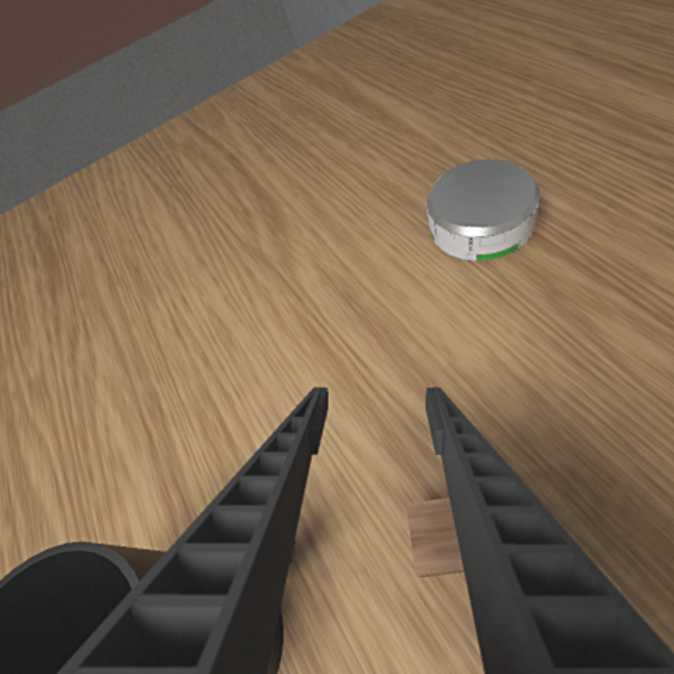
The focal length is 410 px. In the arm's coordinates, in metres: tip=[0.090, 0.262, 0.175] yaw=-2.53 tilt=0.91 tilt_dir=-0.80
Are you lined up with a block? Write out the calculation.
Block: pixel (434, 538)
Going straight down, the gripper lands at: (417, 473)
Error right in the image ≈ 0.010 m
Error up in the image ≈ -0.038 m
Image right, in the arm's axes = (cos(yaw), sin(yaw)) = (cos(-2.53), sin(-2.53)) = (-0.819, -0.574)
Image up, in the arm's axes = (-sin(yaw), cos(yaw)) = (0.574, -0.819)
Move = error right × image right + error up × image up = 0.010 × (-0.819, -0.574) + (-0.038) × (0.574, -0.819) = (-0.030, 0.025) m
New position = tip + move = (0.090, 0.262) + (-0.030, 0.025) = (0.060, 0.287) m
Distance to move = √((-0.030)² + 0.025²) = 0.039 m
Lined up (within 0.02 m)? 0.039 ≥ 0.02, so no
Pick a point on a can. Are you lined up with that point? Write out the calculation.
Can: pixel (483, 209)
Going straight down, the gripper lands at: (417, 473)
Error right in the image ≈ 0.062 m
Error up in the image ≈ 0.180 m
Image right, in the arm's axes = (cos(yaw), sin(yaw)) = (cos(-2.53), sin(-2.53)) = (-0.819, -0.574)
Image up, in the arm's axes = (-sin(yaw), cos(yaw)) = (0.574, -0.819)
Move = error right × image right + error up × image up = 0.062 × (-0.819, -0.574) + 0.180 × (0.574, -0.819) = (0.053, -0.183) m
New position = tip + move = (0.090, 0.262) + (0.053, -0.183) = (0.143, 0.079) m
Distance to move = √(0.053² + (-0.183)²) = 0.191 m
Lined up (within 0.02 m)? 0.191 ≥ 0.02, so no
